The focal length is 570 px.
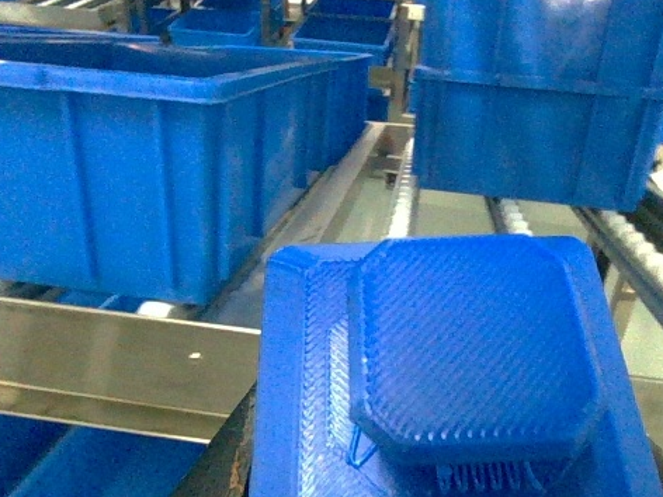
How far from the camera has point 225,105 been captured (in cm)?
40.9

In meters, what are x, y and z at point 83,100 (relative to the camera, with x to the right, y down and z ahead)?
(-0.164, -0.099, 0.394)

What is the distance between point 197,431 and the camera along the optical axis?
40.8 centimetres

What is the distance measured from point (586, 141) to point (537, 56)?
0.429 ft

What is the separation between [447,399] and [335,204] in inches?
23.86

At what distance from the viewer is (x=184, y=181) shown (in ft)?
1.340

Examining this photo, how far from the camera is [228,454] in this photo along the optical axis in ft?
0.231

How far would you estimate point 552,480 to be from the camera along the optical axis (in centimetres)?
5.8

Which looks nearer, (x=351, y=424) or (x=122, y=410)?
(x=351, y=424)

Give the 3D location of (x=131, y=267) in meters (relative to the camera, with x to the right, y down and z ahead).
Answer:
(-0.150, 0.015, 0.441)

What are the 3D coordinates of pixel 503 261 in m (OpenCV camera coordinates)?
(0.020, 0.002, 0.066)

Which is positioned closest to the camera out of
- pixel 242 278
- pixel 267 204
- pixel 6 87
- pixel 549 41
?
pixel 6 87

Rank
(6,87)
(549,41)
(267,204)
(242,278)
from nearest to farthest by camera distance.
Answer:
(6,87), (242,278), (267,204), (549,41)

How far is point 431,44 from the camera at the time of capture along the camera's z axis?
2.475 ft

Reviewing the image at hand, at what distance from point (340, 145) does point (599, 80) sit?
0.393m

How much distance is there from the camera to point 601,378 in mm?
59

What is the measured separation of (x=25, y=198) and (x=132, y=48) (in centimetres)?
43.0

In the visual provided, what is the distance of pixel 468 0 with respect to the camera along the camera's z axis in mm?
726

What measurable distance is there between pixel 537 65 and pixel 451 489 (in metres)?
0.766

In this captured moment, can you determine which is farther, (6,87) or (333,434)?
(6,87)

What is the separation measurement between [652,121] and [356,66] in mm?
474

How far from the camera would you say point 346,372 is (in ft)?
0.212

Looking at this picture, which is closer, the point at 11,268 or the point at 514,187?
the point at 11,268
